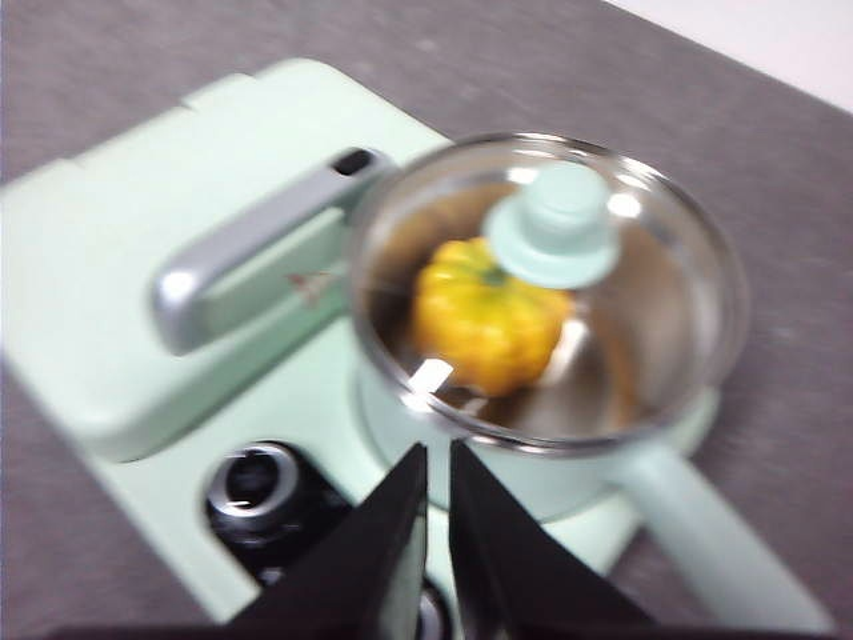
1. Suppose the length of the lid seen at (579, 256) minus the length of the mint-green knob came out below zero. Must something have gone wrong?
yes
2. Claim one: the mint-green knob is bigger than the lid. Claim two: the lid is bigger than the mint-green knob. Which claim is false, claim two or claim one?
claim one
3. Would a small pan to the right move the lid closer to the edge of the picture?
no
